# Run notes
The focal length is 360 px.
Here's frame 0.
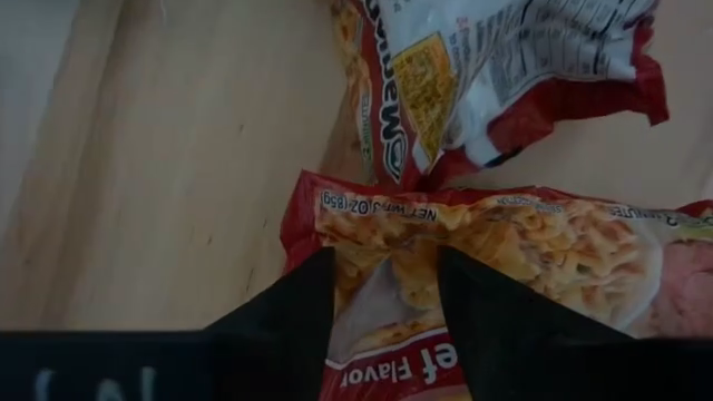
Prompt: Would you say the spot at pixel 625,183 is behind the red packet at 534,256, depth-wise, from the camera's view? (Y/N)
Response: Y

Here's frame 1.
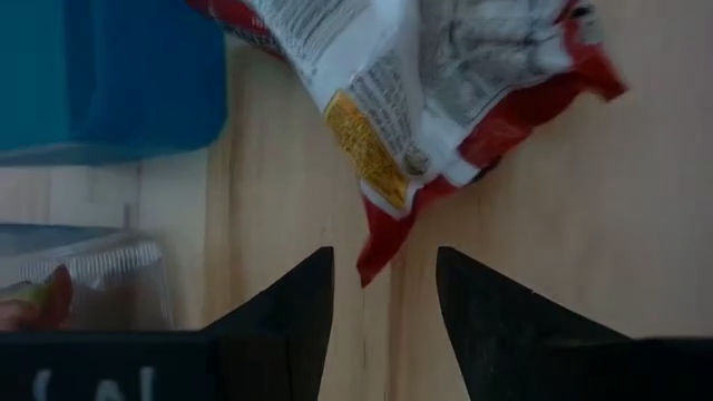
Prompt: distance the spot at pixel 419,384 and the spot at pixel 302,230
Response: roughly 78 mm

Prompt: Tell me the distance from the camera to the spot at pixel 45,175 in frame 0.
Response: The depth is 118 mm.

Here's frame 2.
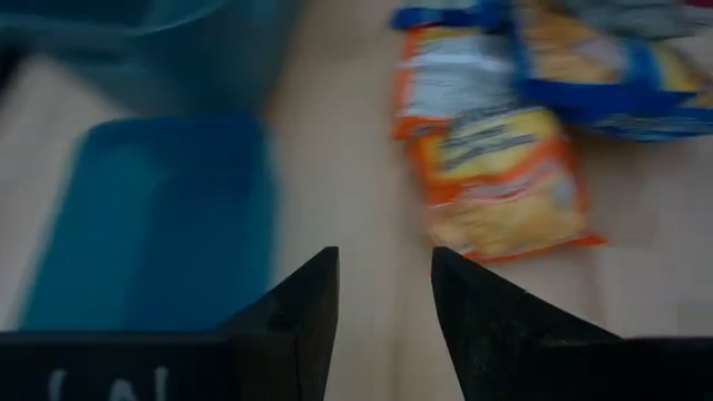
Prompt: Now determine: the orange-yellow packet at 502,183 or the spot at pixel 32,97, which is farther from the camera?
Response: The spot at pixel 32,97 lies farther out.

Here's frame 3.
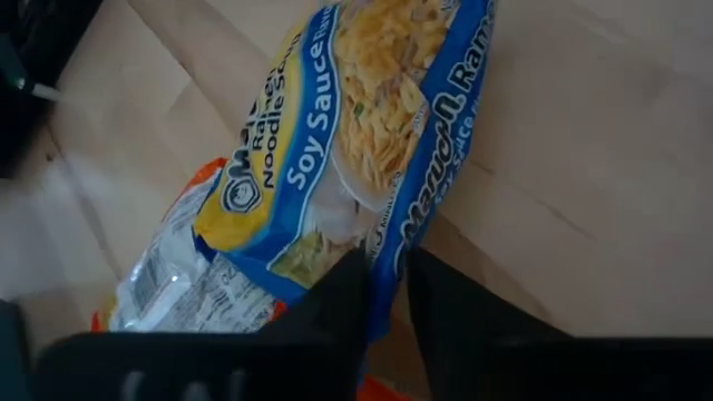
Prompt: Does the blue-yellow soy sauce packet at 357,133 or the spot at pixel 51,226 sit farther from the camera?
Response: The spot at pixel 51,226 is further away.

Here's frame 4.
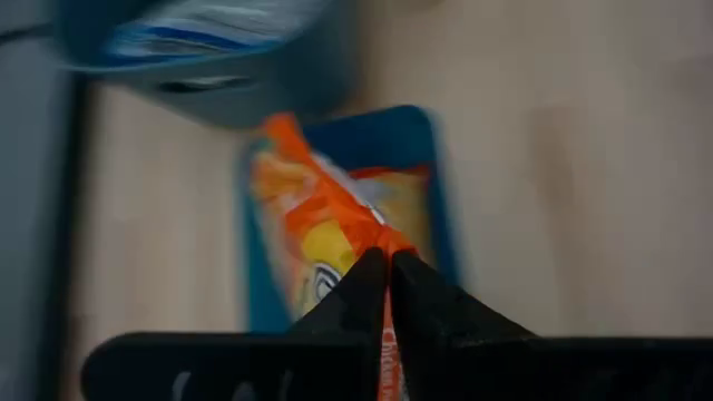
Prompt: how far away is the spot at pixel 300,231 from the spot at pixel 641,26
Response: About 280 mm apart.

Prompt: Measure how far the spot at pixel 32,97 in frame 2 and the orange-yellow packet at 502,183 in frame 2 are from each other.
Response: The distance is about 424 mm.

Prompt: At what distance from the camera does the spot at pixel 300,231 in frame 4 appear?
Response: The spot at pixel 300,231 in frame 4 sits about 152 mm away.

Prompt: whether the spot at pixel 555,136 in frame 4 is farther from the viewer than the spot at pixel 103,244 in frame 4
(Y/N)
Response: N

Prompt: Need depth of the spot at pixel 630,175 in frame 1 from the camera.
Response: Estimated at 121 mm.

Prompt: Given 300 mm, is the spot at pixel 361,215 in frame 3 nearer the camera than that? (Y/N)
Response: Y

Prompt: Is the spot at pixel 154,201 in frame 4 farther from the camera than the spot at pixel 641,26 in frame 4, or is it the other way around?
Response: My answer is the spot at pixel 154,201 in frame 4.

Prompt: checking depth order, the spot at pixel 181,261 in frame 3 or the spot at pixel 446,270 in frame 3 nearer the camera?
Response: The spot at pixel 446,270 in frame 3 is closest.

